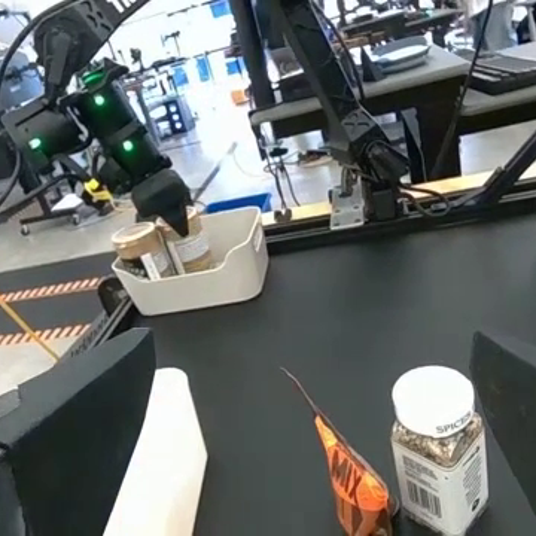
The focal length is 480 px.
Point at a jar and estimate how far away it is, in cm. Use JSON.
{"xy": [438, 436], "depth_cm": 26.2}
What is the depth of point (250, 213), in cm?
68.8
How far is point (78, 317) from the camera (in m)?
2.54
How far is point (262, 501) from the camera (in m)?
0.37
